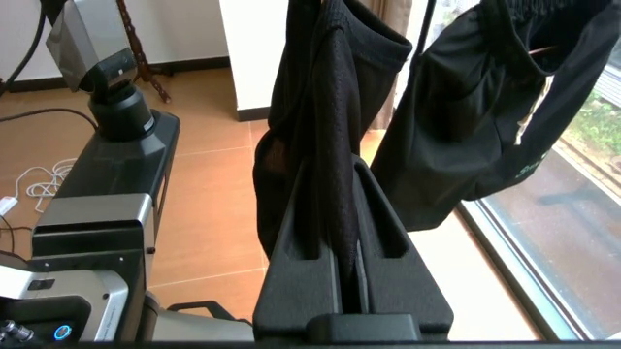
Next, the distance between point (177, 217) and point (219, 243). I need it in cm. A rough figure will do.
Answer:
Approximately 25 centimetres.
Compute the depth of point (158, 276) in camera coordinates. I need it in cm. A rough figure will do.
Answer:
Approximately 119 centimetres.
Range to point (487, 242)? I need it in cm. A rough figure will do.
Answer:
Approximately 128 centimetres.
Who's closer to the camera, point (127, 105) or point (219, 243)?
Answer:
Point (127, 105).
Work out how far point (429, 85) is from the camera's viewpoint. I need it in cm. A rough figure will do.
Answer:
Approximately 48 centimetres.
